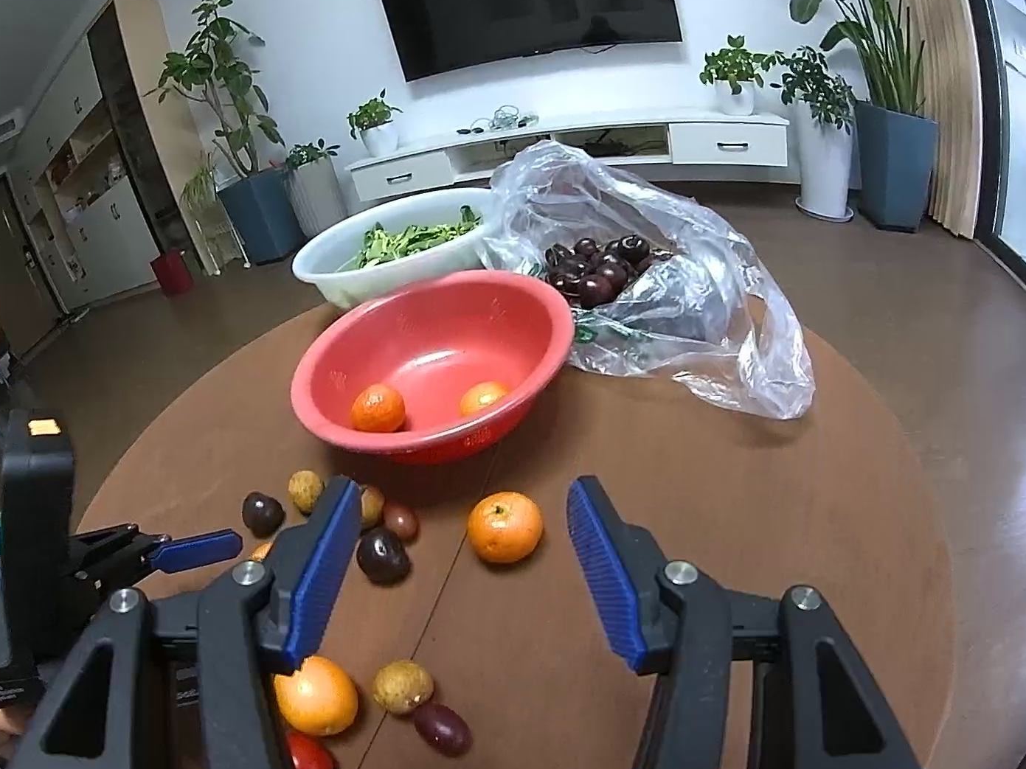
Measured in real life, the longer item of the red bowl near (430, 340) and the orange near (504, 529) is the red bowl.
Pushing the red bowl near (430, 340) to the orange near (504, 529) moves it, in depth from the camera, closer
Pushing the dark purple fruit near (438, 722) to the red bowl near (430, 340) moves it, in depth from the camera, farther
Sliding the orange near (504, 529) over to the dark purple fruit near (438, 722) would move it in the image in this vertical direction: down.
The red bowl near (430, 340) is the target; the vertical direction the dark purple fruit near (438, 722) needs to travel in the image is up.
